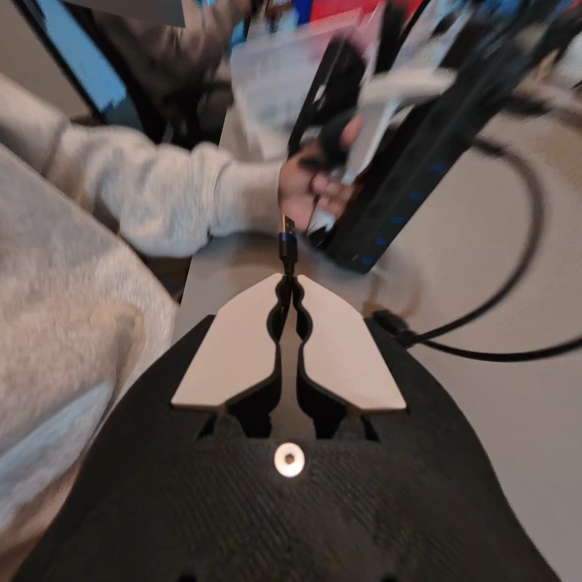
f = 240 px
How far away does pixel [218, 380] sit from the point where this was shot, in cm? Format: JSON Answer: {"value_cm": 7.1}
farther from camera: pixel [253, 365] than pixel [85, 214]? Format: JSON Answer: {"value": false}
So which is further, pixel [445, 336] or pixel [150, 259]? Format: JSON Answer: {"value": "pixel [150, 259]"}
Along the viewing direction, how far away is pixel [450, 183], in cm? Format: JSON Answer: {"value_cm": 30.8}
